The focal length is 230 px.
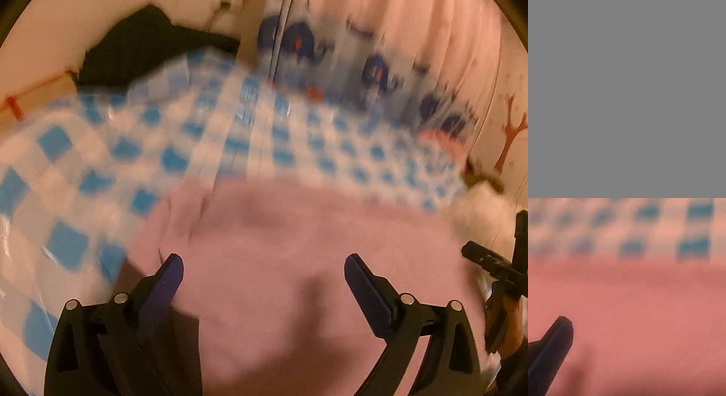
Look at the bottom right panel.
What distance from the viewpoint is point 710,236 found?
0.338 meters

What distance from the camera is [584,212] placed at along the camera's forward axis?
1.700 ft

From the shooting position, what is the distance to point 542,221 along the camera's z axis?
53.7 centimetres

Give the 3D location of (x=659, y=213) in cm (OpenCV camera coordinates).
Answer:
(6.5, -16.9, 43.2)

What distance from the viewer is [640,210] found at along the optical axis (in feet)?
1.515

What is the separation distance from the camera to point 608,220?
477 millimetres

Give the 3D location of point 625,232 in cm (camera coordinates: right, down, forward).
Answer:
(-0.4, -12.7, 43.1)

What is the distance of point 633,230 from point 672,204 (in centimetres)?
10.4

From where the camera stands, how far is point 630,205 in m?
0.487

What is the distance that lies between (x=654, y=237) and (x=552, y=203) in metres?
0.337

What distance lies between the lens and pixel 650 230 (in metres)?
0.407

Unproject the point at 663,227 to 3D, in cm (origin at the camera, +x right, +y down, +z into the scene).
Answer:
(6.6, -12.8, 40.0)

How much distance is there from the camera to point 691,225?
1.228 feet

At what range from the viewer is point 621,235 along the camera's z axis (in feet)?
1.402
